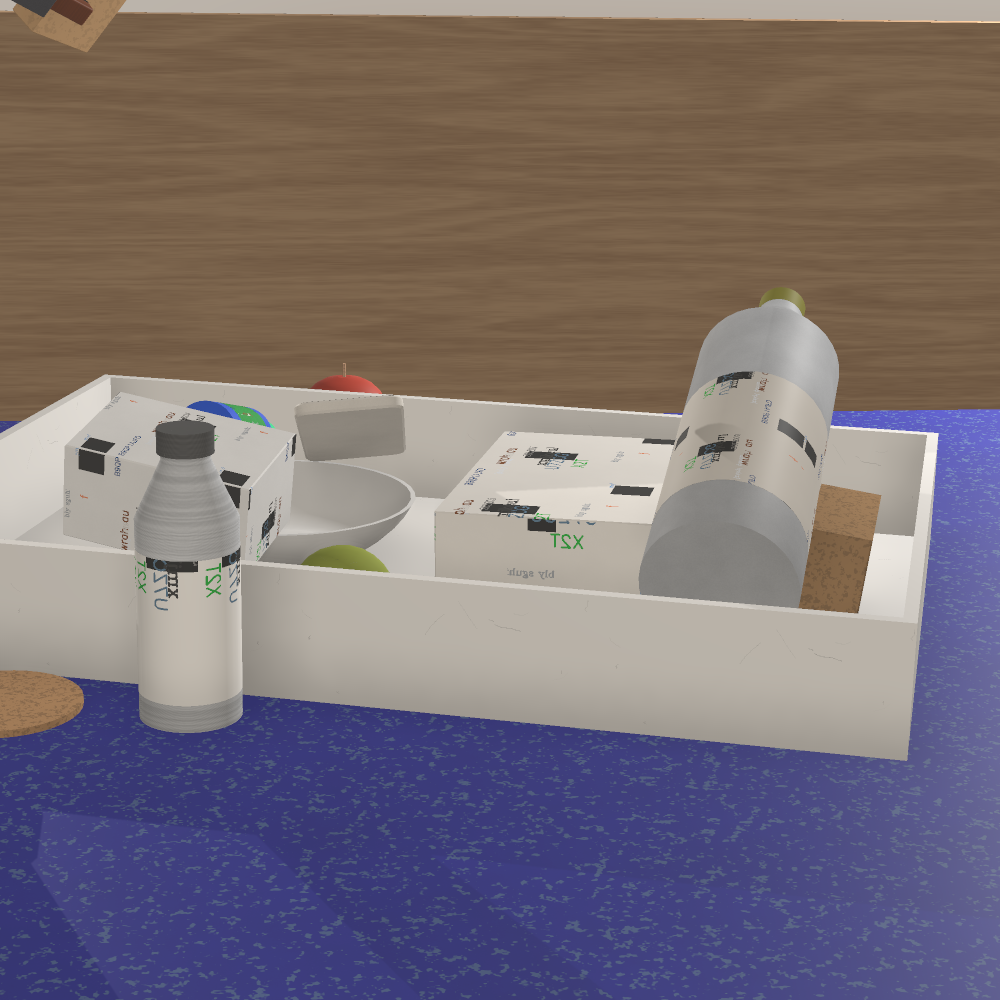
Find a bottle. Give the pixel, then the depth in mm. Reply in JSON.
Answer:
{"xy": [746, 461], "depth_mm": 1208}

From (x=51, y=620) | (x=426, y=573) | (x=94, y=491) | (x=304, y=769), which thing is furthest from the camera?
(x=426, y=573)

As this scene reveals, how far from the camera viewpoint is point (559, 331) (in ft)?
6.425

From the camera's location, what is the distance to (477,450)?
1.552 metres

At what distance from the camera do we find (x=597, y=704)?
1159 millimetres

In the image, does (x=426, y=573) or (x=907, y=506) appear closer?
(x=426, y=573)

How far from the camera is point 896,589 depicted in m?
1.389

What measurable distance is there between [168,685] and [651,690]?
0.252 metres

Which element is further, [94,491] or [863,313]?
[863,313]

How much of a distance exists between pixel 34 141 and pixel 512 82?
410 millimetres

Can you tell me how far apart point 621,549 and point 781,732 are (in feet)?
0.681

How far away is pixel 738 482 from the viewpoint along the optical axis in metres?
1.192

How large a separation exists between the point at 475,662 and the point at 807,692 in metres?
0.176

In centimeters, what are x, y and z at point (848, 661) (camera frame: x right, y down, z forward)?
(17.8, 8.3, 112.3)

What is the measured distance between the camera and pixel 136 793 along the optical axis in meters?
1.073

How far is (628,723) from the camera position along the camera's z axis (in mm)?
1158

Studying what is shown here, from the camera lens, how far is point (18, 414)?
191.9 centimetres

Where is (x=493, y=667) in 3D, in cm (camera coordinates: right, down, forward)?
(-0.3, 8.9, 116.6)
